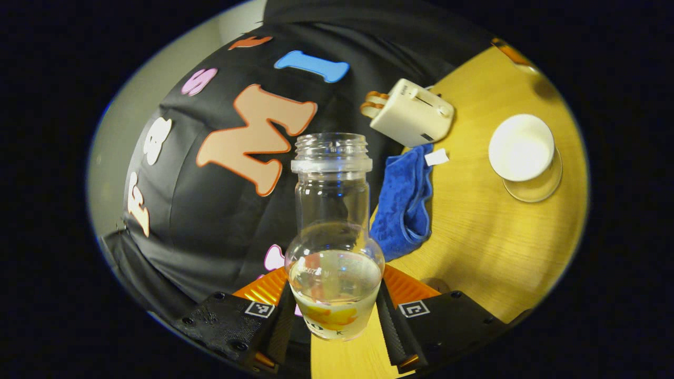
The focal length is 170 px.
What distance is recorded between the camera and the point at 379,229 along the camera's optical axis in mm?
426

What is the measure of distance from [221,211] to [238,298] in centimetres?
68.8

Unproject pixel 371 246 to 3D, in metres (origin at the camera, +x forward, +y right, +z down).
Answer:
(0.095, 0.020, 0.036)

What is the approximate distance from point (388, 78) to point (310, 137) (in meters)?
0.851

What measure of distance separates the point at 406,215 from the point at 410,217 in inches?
0.51

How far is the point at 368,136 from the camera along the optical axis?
66.5 cm

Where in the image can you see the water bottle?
(334, 247)

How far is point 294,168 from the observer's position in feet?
0.291

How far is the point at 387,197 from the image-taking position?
49.6 centimetres

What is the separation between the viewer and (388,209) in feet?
1.376

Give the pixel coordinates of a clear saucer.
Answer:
(537, 187)

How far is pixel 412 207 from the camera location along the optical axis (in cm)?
34.6

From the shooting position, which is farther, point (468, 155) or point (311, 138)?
point (468, 155)

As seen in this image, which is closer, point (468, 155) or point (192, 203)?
point (468, 155)

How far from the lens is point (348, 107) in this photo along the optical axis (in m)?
0.632

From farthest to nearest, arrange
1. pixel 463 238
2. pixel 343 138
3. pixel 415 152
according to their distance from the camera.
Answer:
pixel 415 152, pixel 463 238, pixel 343 138

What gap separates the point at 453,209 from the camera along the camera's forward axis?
0.866 feet

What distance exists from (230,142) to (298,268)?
64.9cm

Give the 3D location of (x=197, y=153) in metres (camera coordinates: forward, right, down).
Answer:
(0.528, -0.605, -0.196)
